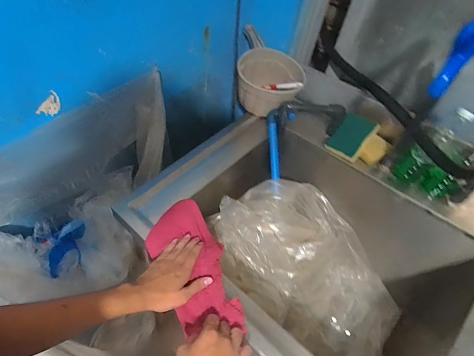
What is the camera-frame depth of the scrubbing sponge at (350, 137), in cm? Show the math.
Edges: (364, 117), (337, 155)
Real span across the line of sight ≈ 11.1 cm
Apparent span = √((364 - 337)² + (155 - 117)²) = 47 px
Focal length ≈ 320 px
Distance = focal length × real span / apparent span = 320 × 11.1 / 47 = 75.6 cm
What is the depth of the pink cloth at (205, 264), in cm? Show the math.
Edges: (182, 199), (244, 334)
Real span across the line of sight ≈ 28.2 cm
Apparent span = √((244 - 182)² + (334 - 199)²) = 149 px
Distance = focal length × real span / apparent span = 320 × 28.2 / 149 = 60.6 cm
